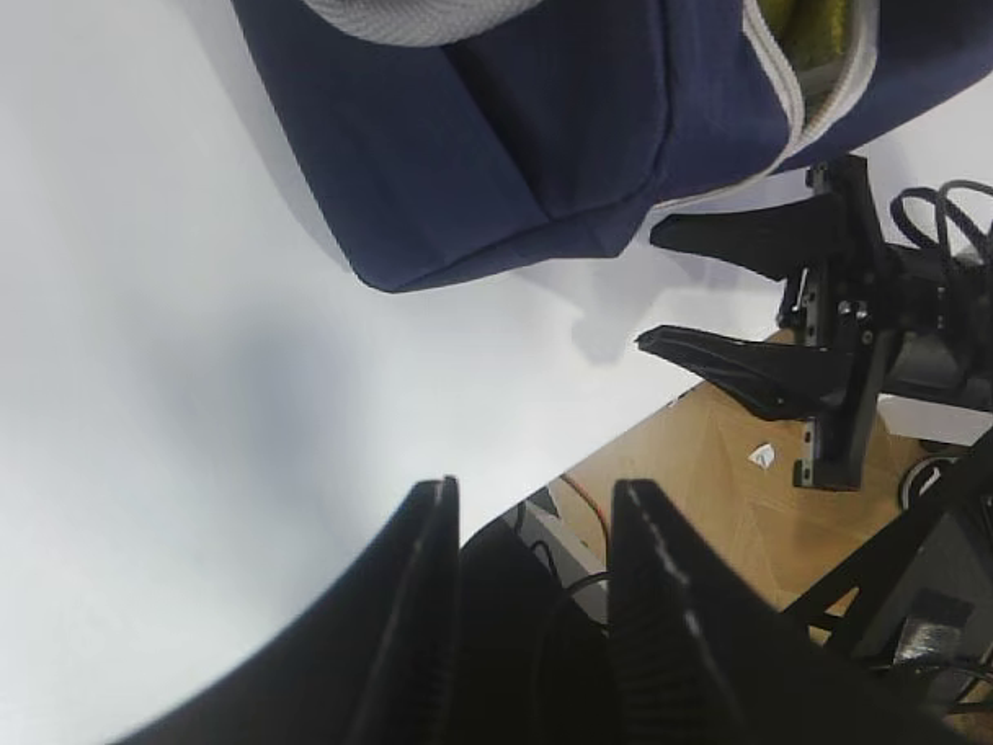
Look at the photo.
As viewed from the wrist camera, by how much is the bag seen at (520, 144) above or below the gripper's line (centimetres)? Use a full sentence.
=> Looking through the wrist camera, the vertical separation between the gripper's forward line and the bag seen at (520, 144) is 4.2 cm up.
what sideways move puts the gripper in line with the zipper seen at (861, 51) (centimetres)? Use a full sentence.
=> I need to move sideways to line up with the zipper seen at (861, 51), and the move is 9.3 cm to the right.
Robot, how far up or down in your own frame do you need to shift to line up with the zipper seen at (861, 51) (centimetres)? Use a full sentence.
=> Relative to where the jaws point in the wrist view, the zipper seen at (861, 51) is 6.3 cm up.
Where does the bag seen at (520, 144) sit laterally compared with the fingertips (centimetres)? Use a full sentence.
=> The lateral shift required before the jaws line up with the bag seen at (520, 144) is 0.4 cm to the left.
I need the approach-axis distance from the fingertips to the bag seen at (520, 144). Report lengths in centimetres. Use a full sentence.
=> Along where the gripper points, the separation between its tips and the bag seen at (520, 144) is 10.9 cm.
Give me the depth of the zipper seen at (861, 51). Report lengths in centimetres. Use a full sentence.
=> Seen from the camera, the zipper seen at (861, 51) lies at a depth of 23.1 cm.
